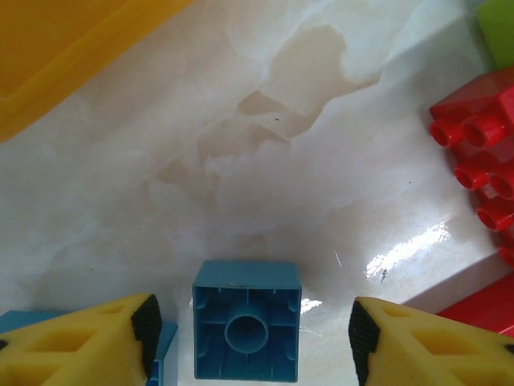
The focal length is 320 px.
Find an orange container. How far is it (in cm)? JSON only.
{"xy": [56, 56], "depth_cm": 7.3}
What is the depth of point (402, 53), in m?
0.10
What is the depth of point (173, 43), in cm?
10.3
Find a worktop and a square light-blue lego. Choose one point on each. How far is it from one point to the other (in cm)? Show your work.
Worktop: pixel (281, 161), depth ≈ 10.8 cm
Square light-blue lego: pixel (246, 281), depth ≈ 9.7 cm
Difference in the image plane ≈ 4.0 cm
Depth difference = 10.8 - 9.7 = 1.1 cm
Straight-line distance = √(difference in the image plane² + depth difference²) = √(4.0² + 1.1²) = 4.1 cm
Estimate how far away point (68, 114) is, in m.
0.11
